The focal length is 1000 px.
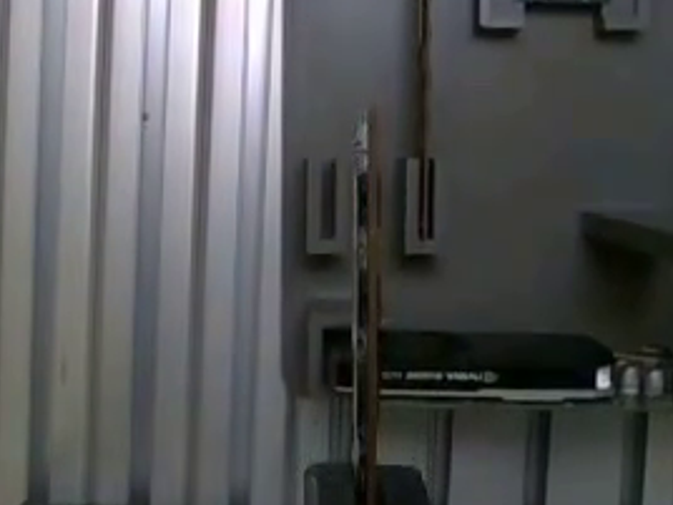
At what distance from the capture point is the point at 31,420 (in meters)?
0.39

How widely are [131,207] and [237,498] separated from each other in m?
0.12

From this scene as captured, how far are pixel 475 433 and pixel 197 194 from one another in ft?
0.48

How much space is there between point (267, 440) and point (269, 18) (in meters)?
0.17

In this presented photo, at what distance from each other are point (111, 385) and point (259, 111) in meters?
0.12

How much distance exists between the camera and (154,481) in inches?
15.51

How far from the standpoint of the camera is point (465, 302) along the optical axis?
1.269ft

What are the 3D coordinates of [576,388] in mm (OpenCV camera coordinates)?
(75, 42, 320)

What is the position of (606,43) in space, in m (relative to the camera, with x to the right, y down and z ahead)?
(0.104, -0.080, 0.382)

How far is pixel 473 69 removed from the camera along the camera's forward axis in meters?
0.38

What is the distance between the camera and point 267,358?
0.39m

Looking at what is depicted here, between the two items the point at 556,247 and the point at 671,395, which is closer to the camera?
the point at 671,395

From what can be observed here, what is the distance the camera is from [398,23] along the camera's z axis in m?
0.38

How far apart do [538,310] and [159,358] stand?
148mm

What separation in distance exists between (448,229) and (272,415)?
0.328ft

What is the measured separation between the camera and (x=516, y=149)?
0.38 meters

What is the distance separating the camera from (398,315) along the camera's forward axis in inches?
15.16

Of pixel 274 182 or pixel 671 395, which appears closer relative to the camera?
pixel 671 395

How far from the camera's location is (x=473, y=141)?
0.38m

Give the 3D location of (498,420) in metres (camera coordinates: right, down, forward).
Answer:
(0.064, 0.066, 0.402)
